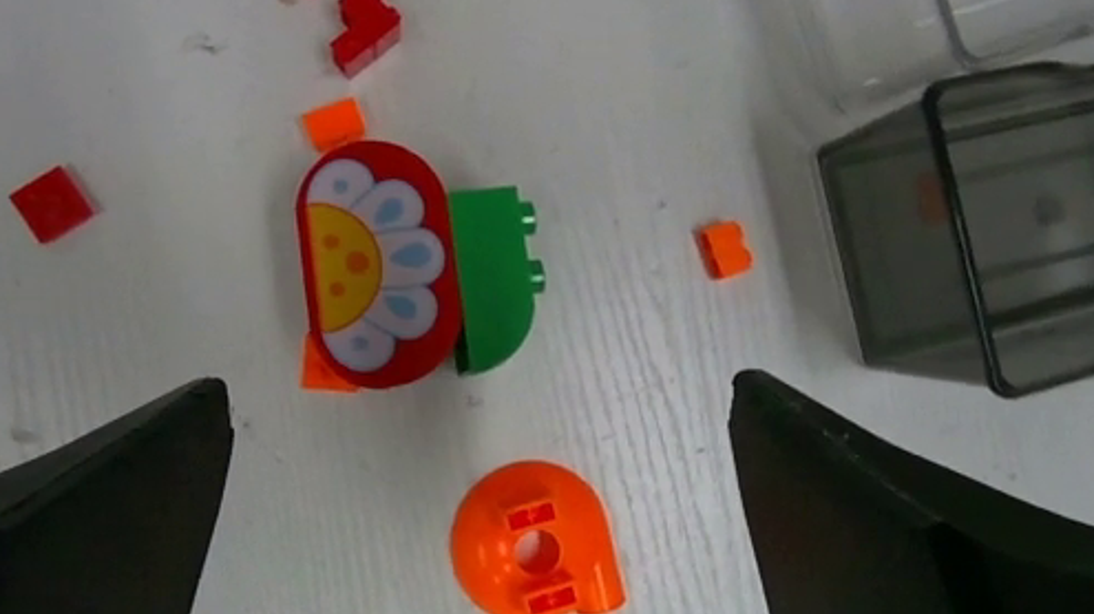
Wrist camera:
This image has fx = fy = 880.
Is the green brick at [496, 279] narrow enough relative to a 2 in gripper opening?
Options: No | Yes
Yes
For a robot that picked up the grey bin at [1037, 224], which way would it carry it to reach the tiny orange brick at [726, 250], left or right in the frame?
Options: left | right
left
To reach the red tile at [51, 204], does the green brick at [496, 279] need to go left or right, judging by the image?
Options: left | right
left
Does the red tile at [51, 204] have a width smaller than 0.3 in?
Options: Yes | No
No
